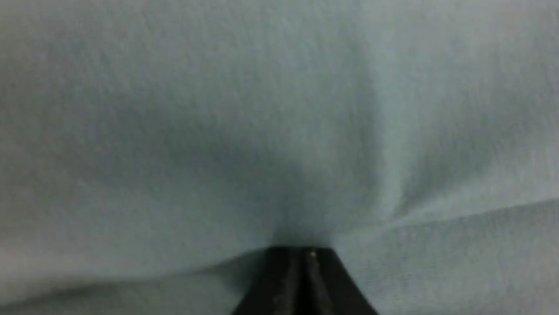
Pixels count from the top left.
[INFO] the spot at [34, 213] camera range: 0.109 m
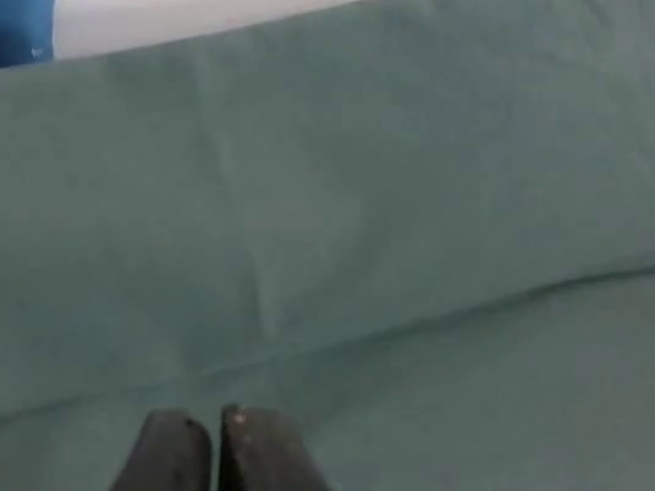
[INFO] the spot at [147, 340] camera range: 0.372 m
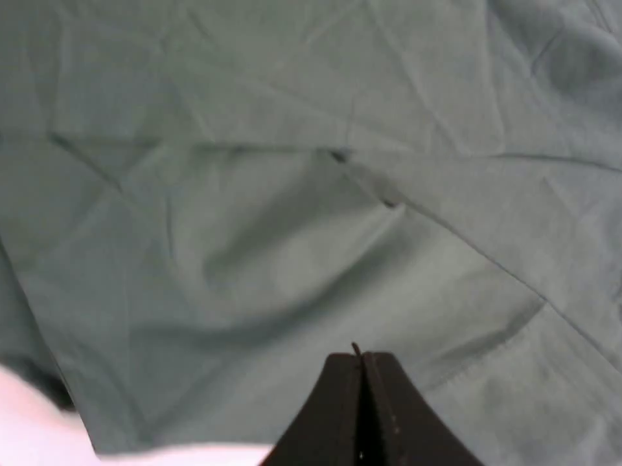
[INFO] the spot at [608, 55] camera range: 0.325 m
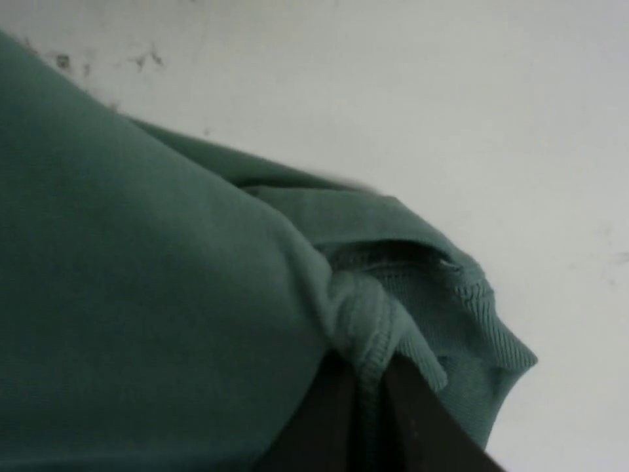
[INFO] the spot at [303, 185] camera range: 0.132 m
